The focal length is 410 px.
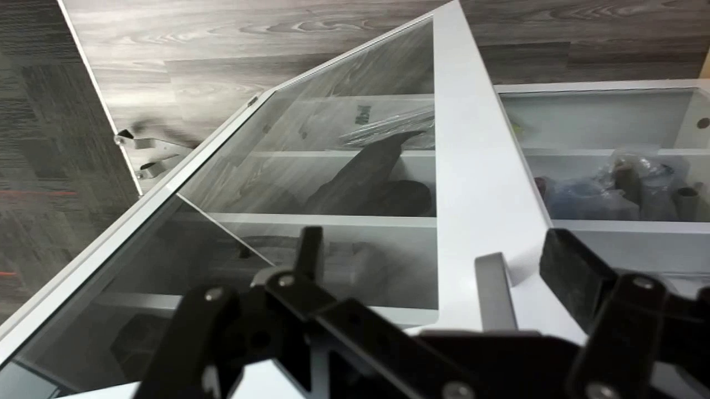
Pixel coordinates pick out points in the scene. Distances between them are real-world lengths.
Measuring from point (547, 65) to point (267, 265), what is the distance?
0.971 meters

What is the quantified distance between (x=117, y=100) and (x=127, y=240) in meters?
1.026

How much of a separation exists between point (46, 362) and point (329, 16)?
3.411 feet

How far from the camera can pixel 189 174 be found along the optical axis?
0.815 metres

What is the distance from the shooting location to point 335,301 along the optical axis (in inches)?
3.98

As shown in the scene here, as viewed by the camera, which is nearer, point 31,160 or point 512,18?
point 512,18

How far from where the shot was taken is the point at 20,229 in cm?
191.1

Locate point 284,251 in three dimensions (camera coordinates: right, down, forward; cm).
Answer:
(-12.1, 8.5, 67.8)

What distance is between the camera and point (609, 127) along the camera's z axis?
3.455 ft

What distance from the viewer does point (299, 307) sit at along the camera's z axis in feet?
0.338

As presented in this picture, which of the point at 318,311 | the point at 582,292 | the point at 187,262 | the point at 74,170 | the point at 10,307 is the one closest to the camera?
the point at 318,311

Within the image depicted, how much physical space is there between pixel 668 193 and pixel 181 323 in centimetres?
98.0

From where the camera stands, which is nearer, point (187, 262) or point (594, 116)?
point (187, 262)

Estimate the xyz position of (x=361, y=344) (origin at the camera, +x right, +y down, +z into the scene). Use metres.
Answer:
(0.001, 0.029, 0.083)

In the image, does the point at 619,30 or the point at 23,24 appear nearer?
the point at 619,30

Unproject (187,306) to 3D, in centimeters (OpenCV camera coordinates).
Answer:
(-4.2, 2.7, 10.2)

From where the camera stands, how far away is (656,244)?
627mm

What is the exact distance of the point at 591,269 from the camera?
128 mm

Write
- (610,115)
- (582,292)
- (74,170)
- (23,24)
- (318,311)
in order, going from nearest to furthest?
(318,311) → (582,292) → (610,115) → (23,24) → (74,170)

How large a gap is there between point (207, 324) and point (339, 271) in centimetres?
56.0

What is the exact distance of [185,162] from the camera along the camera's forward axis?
33.66 inches

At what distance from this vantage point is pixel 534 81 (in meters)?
1.182
